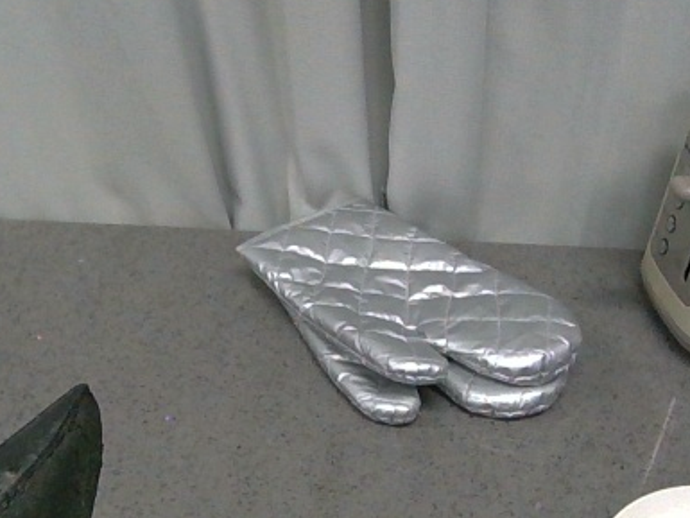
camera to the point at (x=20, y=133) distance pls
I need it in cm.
66.6

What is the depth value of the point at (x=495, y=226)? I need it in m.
0.704

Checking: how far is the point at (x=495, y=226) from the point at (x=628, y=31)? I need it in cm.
21.0

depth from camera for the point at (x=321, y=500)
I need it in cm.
43.0

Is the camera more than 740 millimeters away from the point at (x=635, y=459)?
No.

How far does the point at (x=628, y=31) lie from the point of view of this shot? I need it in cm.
58.5

